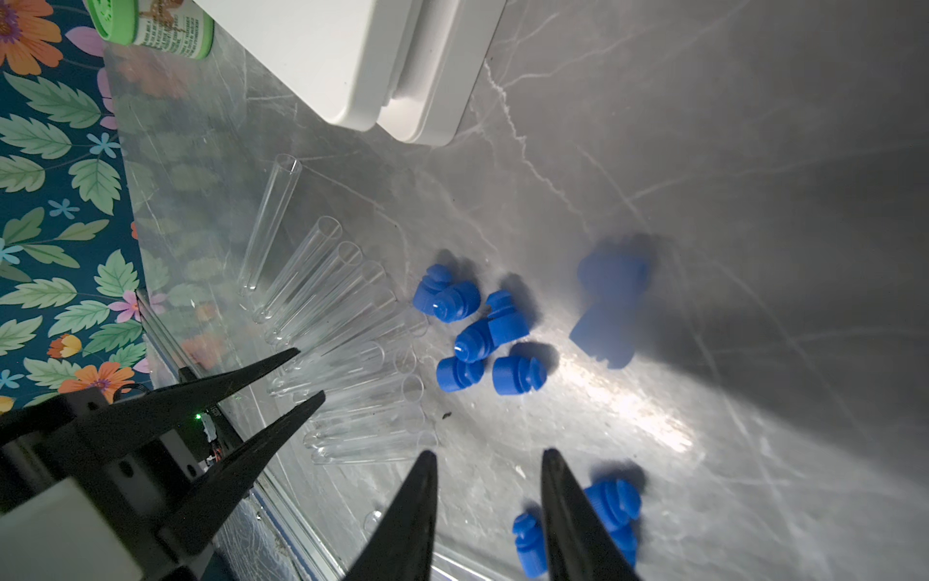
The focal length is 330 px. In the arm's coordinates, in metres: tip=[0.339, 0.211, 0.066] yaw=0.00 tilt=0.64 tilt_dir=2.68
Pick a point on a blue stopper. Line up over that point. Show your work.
Blue stopper: at (520, 376)
Where the gripper would land: (552, 388)
Offset right in the image ≈ -0.009 m
Offset up in the image ≈ 0.008 m
Image right, in the arm's axes = (cos(yaw), sin(yaw)) = (cos(0.00), sin(0.00)) = (1.000, 0.000)
Image up, in the arm's axes = (-sin(yaw), cos(yaw)) = (0.000, 1.000)
Move = offset right × image right + offset up × image up = -0.009 × (1.000, 0.000) + 0.008 × (0.000, 1.000) = (-0.009, 0.008) m
Goal = tip + move = (0.339, 0.211) + (-0.009, 0.008) = (0.330, 0.219) m
Distance to move = √((-0.009)² + 0.008²) = 0.012 m
Already lined up (within 0.02 m)? 0.012 < 0.02, so yes
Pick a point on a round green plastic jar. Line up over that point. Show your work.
Round green plastic jar: at (162, 25)
Where the gripper would land: (552, 388)
Offset right in the image ≈ -0.273 m
Offset up in the image ≈ 0.185 m
Image right, in the arm's axes = (cos(yaw), sin(yaw)) = (cos(0.00), sin(0.00)) = (1.000, 0.000)
Image up, in the arm's axes = (-sin(yaw), cos(yaw)) = (0.000, 1.000)
Move = offset right × image right + offset up × image up = -0.273 × (1.000, 0.000) + 0.185 × (0.000, 1.000) = (-0.273, 0.185) m
Goal = tip + move = (0.339, 0.211) + (-0.273, 0.185) = (0.066, 0.396) m
Distance to move = √((-0.273)² + 0.185²) = 0.330 m
Already lined up (within 0.02 m)? 0.330 ≥ 0.02, so no
